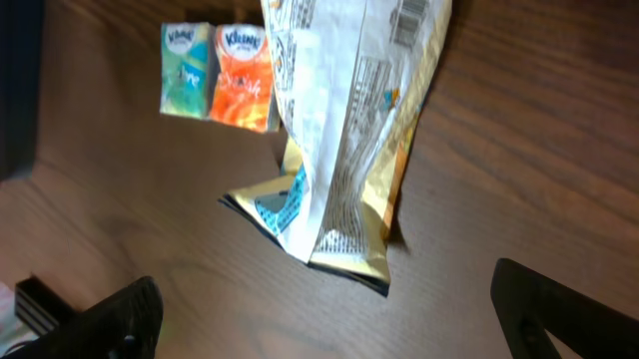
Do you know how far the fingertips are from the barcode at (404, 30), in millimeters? Around 145 millimeters to the barcode at (404, 30).
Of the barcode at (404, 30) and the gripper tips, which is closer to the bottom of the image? The gripper tips are closer to the bottom edge than the barcode at (404, 30).
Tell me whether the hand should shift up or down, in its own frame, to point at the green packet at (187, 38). You'd move up.
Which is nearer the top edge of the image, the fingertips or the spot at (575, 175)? The spot at (575, 175) is closer to the top edge than the fingertips.
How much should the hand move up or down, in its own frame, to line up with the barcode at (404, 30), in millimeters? It's 71 millimeters up.
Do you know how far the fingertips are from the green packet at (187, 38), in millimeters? Around 233 millimeters to the green packet at (187, 38).
